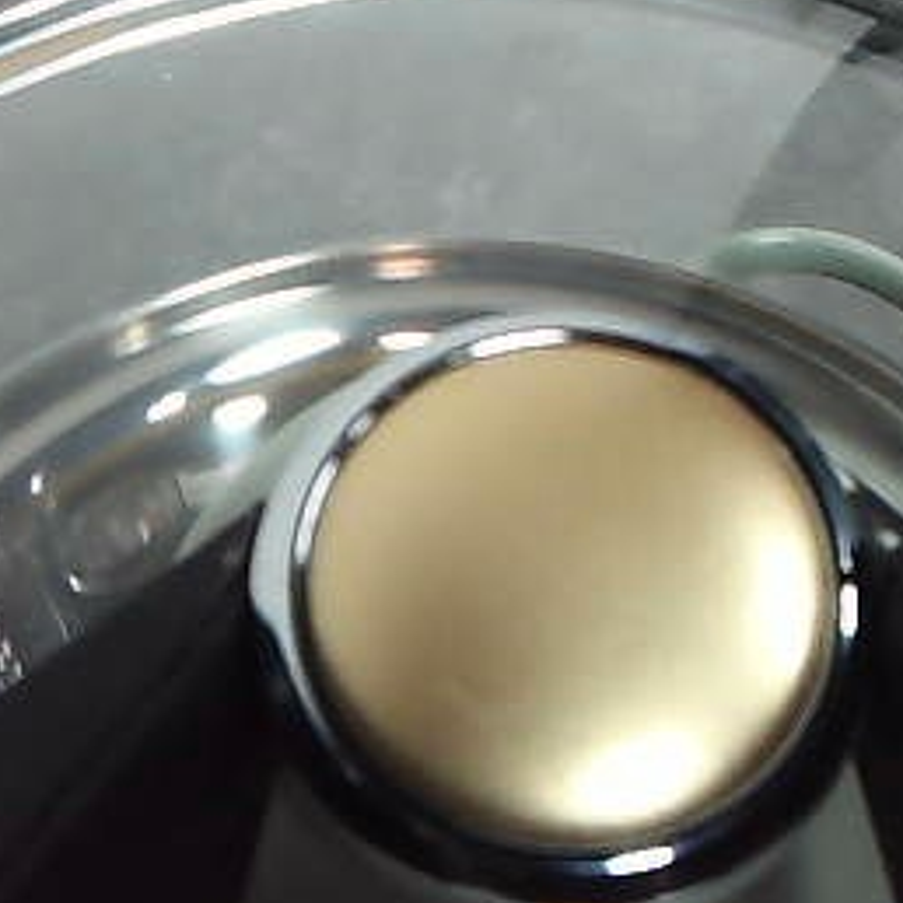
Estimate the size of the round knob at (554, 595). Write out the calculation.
Actual span ≈ 3.5 cm
Endpoints: (306, 595), (838, 595)
Span in pixels = 838 − 306 = 532 px
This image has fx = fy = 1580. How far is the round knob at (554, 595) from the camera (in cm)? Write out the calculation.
Distance = focal length × actual span ÷ span in pixels = 1580 × 3.5 ÷ 532 = 10.4 cm
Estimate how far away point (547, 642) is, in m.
0.10
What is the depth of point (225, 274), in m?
0.20
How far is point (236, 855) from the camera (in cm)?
11.1
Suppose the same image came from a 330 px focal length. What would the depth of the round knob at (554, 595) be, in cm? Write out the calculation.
Distance = focal length × actual span ÷ span in pixels = 330 × 3.5 ÷ 532 = 2.2 cm
